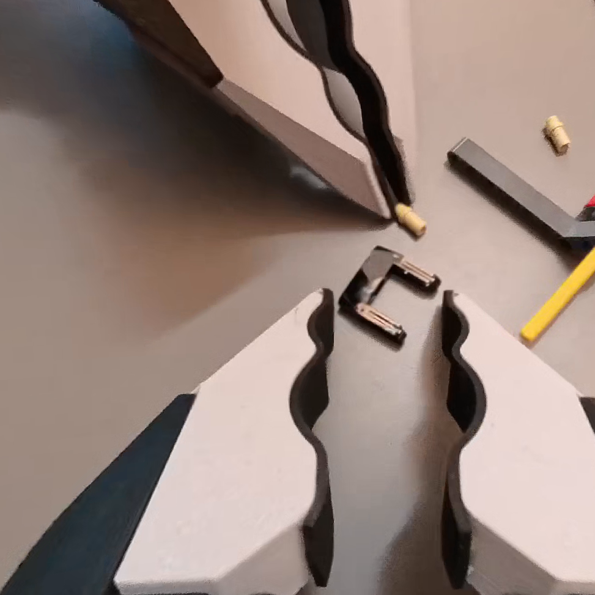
- what depth is the bracket at (367, 276) at
- 15.5 centimetres
- what depth is the tan peg at (412, 221) at
- 16.1 centimetres
- what depth is point (85, 565) at
- 6.7 centimetres
- what depth is point (252, 20) at
- 13.1 centimetres
- what depth is point (459, 244) at
- 16.0 centimetres
- what depth is point (222, 267) at
- 17.1 centimetres
- How far does point (65, 555) lie from the point of view of this shot?
- 6.9 centimetres
